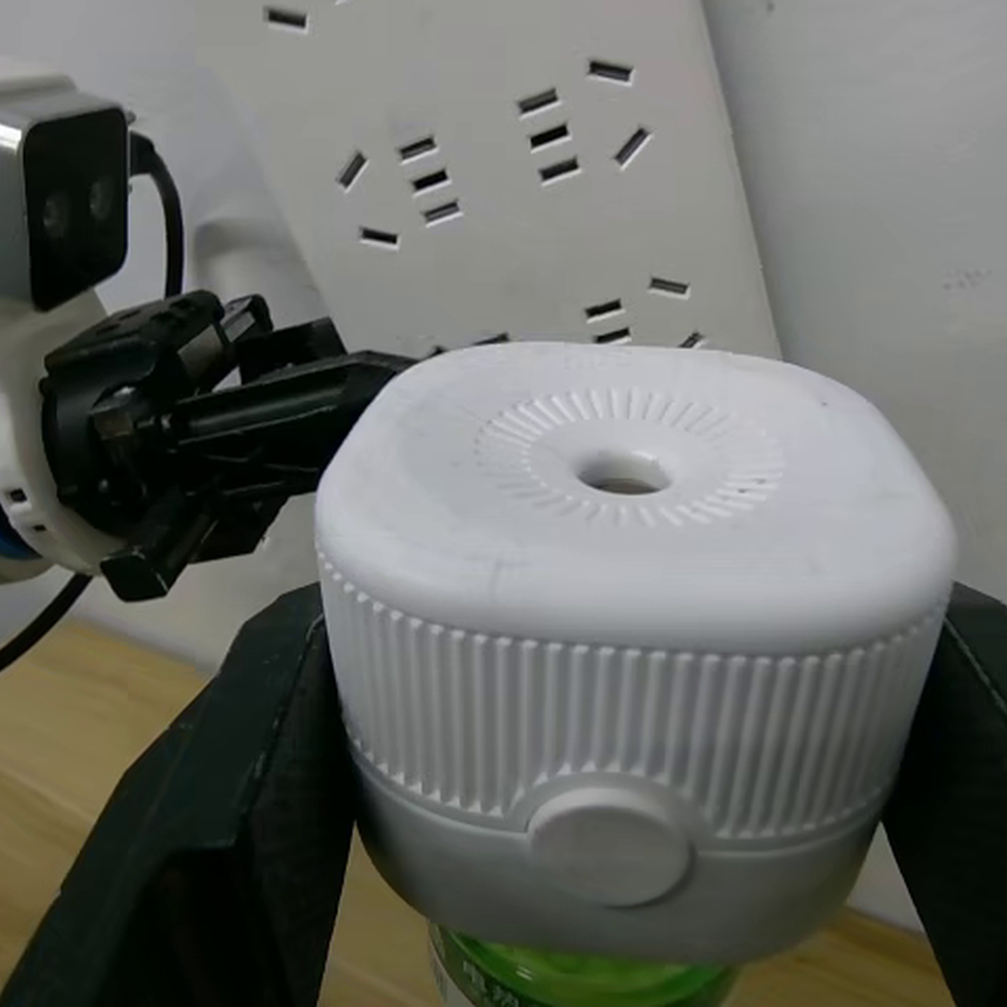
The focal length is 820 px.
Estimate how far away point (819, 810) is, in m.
0.068
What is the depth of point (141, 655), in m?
0.523
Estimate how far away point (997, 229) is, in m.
0.170
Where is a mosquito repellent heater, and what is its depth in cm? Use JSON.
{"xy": [636, 643], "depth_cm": 6.0}
